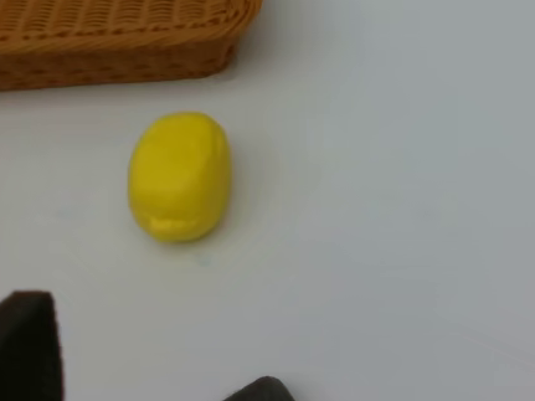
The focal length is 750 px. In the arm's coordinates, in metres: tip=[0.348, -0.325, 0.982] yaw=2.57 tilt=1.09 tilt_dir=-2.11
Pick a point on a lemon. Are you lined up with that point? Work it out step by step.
Lemon: pixel (181, 176)
Going straight down, the gripper lands: below the image
Gap right in the image: about -0.083 m
Gap up in the image: about 0.197 m
Image right, in the arm's axes = (cos(yaw), sin(yaw)) = (cos(2.57), sin(2.57)) = (-0.841, 0.541)
Image up, in the arm's axes = (-sin(yaw), cos(yaw)) = (-0.541, -0.841)
Move = gap right * image right + gap up * image up = -0.083 * (-0.841, 0.541) + 0.197 * (-0.541, -0.841) = (-0.037, -0.211) m
New position = tip + move = (0.348, -0.325) + (-0.037, -0.211) = (0.311, -0.536) m
Distance to move = sqrt((-0.037)^2 + (-0.211)^2) = 0.214 m
Lined up (within 0.02 m)? 0.214 >= 0.02, so no
